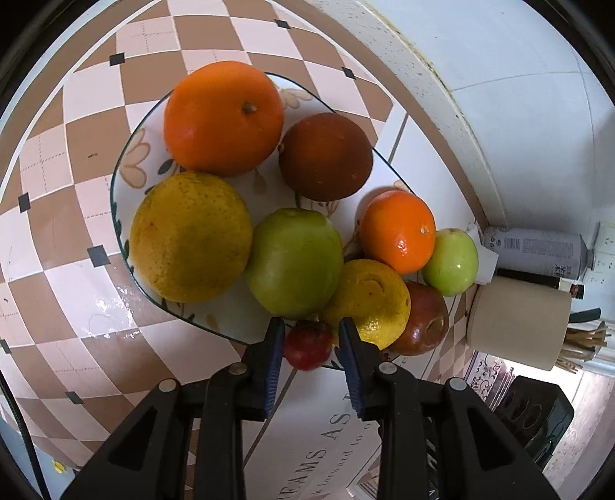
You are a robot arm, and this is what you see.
Please tell me whether the yellow citrus @ (x=369, y=300) or the green apple @ (x=294, y=262) is farther from the camera.
[A] the green apple [B] the yellow citrus
B
I want the one farther from the camera, the flowered plate @ (x=131, y=169) or the red apple @ (x=423, y=327).
[A] the red apple [B] the flowered plate
A
what depth is the small red tomato @ (x=308, y=344) at
[A] 35 centimeters [B] 13 centimeters [C] 21 centimeters [D] 58 centimeters
B
Could you estimate how far pixel (x=383, y=238) is from the camera?
[A] 24 centimeters [B] 37 centimeters [C] 15 centimeters
C
What's the distance from my viewpoint to pixel (x=373, y=310)?
[A] 13 centimeters [B] 7 centimeters [C] 24 centimeters [D] 4 centimeters
A
what is distance of pixel (x=293, y=300) to the camera
[A] 11 centimeters [B] 17 centimeters [C] 35 centimeters [D] 24 centimeters
A
